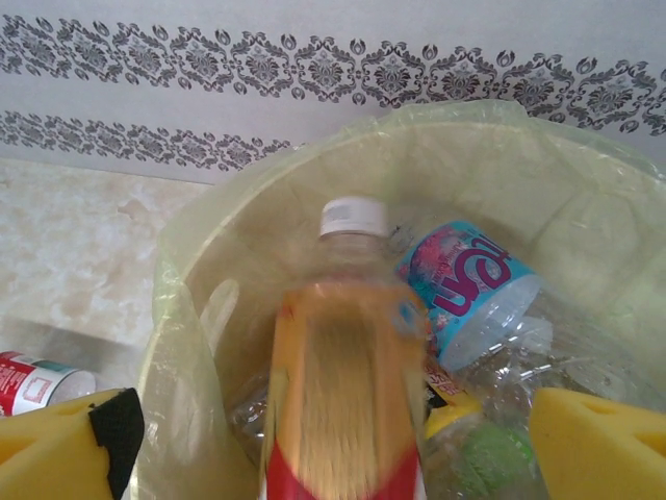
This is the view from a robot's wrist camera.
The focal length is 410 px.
### If the gripper moved right, as seen from its wrist camera, would that carry it toward the blue label at (x=468, y=281)?
[A] no [B] yes
[B]

### With a horizontal ruler's zero at the left edge of the photo, which has the smaller reading, the blue label at (x=468, y=281) or the white cap at (x=354, y=217)?
[A] the blue label [B] the white cap
[B]

